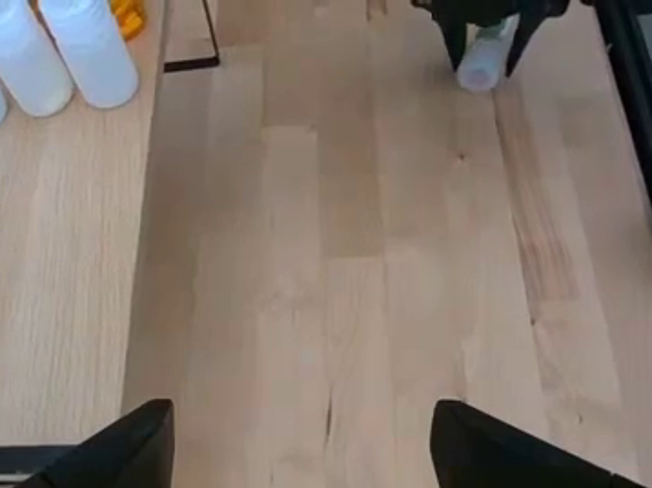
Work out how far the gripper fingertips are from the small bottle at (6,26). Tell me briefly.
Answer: About 0.271 metres.
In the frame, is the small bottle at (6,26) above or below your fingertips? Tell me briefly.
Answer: In the frame, the small bottle at (6,26) is above the fingertips.
